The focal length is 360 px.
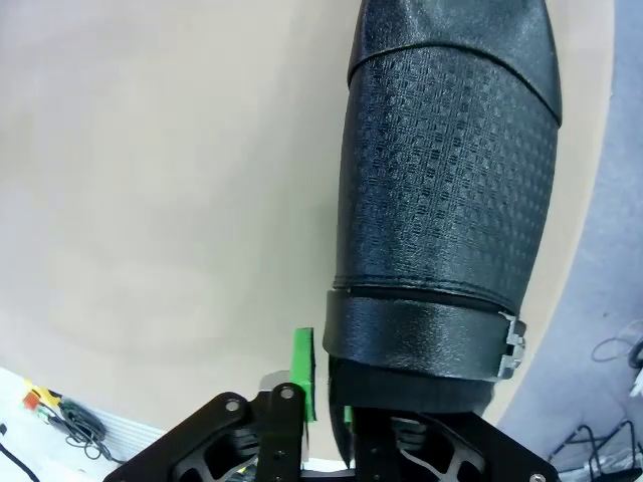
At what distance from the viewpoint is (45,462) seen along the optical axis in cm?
79.6

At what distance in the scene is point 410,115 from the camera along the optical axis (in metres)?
0.10

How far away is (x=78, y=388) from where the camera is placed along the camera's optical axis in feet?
1.16

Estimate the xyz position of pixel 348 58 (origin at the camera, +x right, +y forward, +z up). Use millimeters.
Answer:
(11, 139, 79)

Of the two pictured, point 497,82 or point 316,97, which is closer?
point 497,82

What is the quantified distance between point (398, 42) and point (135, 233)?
7.25 inches

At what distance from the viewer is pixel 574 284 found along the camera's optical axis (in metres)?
1.16

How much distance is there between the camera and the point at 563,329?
1284mm

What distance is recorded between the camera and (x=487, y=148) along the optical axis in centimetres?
10.1

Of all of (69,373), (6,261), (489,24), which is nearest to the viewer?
(489,24)

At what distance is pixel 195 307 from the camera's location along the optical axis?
23.2 centimetres

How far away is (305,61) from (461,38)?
0.07 m

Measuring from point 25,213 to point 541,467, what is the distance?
330 millimetres

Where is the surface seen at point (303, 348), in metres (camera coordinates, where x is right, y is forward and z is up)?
(-0.007, 0.134, -0.039)

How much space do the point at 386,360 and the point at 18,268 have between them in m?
0.34

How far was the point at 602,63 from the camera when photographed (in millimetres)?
116

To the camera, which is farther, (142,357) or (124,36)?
(142,357)

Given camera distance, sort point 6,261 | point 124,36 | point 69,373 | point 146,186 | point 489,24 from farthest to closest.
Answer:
point 69,373, point 6,261, point 146,186, point 124,36, point 489,24

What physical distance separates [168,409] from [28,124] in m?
0.29

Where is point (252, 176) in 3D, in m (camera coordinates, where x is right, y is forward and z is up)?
(-0.034, 0.175, 0.035)

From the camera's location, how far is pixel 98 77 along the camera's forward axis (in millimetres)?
155

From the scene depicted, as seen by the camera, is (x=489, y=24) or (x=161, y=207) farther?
(x=161, y=207)

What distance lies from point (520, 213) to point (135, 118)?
18.2cm
